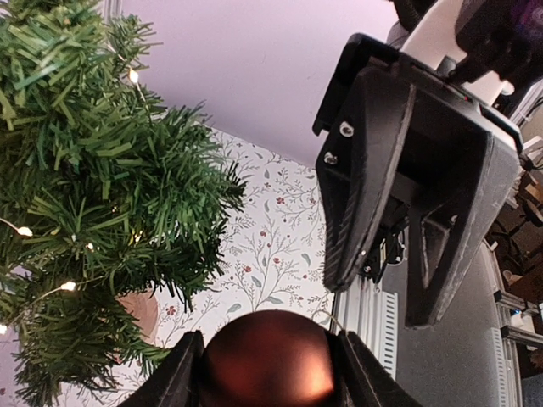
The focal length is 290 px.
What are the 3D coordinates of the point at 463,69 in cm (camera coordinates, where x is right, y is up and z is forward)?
(7.7, 5.1, 8.8)

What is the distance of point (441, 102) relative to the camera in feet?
0.312

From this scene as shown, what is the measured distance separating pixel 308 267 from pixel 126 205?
426 mm

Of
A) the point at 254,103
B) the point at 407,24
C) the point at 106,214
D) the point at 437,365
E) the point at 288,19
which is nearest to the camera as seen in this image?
the point at 106,214

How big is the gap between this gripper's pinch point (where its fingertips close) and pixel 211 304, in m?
0.337

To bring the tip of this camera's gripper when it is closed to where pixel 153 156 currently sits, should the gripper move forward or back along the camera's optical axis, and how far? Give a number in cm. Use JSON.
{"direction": "forward", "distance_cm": 2.0}

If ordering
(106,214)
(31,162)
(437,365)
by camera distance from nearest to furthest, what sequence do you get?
(31,162) → (106,214) → (437,365)

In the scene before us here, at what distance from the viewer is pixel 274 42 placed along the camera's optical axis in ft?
1.856

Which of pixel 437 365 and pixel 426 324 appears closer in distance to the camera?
pixel 426 324

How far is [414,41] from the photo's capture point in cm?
10.3

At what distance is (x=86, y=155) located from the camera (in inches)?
4.20

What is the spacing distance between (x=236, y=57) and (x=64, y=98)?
1.980 feet

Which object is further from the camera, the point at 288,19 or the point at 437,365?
the point at 288,19

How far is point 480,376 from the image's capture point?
0.427m

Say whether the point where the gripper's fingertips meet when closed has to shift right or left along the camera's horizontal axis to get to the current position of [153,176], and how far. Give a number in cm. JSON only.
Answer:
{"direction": "left", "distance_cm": 4.8}

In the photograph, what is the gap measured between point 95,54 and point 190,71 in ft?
2.105

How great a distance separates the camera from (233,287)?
0.433 metres

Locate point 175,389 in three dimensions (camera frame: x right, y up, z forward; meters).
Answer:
(-0.024, -0.050, 0.062)

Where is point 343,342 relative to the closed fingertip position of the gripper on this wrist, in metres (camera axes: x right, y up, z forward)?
(0.024, 0.006, -0.011)

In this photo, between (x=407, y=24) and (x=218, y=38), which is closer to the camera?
(x=407, y=24)

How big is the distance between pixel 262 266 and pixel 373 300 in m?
0.220

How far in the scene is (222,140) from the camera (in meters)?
0.670

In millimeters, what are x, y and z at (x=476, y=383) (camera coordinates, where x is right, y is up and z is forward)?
(438, -388, 414)

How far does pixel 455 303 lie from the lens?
54.6 cm

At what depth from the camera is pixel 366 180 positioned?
0.294ft

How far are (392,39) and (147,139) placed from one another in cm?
16.6
